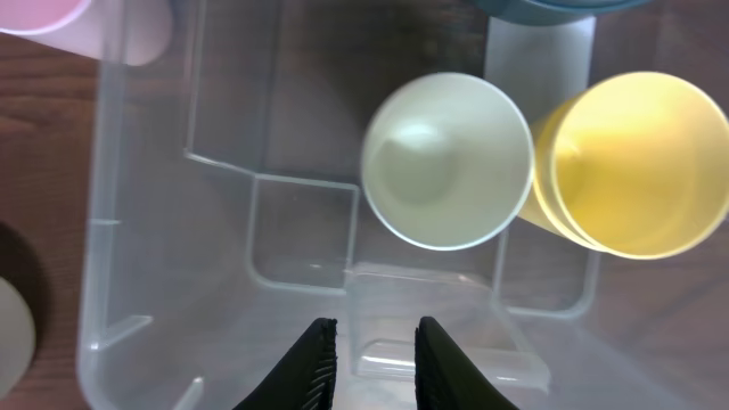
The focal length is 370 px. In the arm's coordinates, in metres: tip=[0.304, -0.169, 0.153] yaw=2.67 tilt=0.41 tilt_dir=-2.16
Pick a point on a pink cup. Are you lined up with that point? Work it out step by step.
Pink cup: at (62, 23)
Going straight down, the gripper lands at: (355, 244)
Offset right in the image: about -0.131 m
Offset up in the image: about 0.110 m
Image right, in the arm's axes = (cos(yaw), sin(yaw)) = (cos(2.67), sin(2.67)) = (-0.891, 0.454)
Image up, in the arm's axes = (-sin(yaw), cos(yaw)) = (-0.454, -0.891)
Move = offset right * image right + offset up * image up = -0.131 * (-0.891, 0.454) + 0.110 * (-0.454, -0.891) = (0.067, -0.157) m
Goal = tip + move = (0.304, -0.169) + (0.067, -0.157) = (0.371, -0.326) m
Distance to move = sqrt(0.067^2 + (-0.157)^2) = 0.171 m
Lined up (within 0.02 m)? 0.171 >= 0.02, so no
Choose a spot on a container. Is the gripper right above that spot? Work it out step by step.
Container: at (242, 246)
Going straight down, the gripper lands at: (355, 244)
Offset right in the image: about -0.077 m
Offset up in the image: about -0.001 m
Image right, in the arm's axes = (cos(yaw), sin(yaw)) = (cos(2.67), sin(2.67)) = (-0.891, 0.454)
Image up, in the arm's axes = (-sin(yaw), cos(yaw)) = (-0.454, -0.891)
Move = offset right * image right + offset up * image up = -0.077 * (-0.891, 0.454) + (-0.001) * (-0.454, -0.891) = (0.069, -0.034) m
Goal = tip + move = (0.304, -0.169) + (0.069, -0.034) = (0.373, -0.203) m
Distance to move = sqrt(0.069^2 + (-0.034)^2) = 0.077 m
Lined up (within 0.02 m)? 0.077 >= 0.02, so no
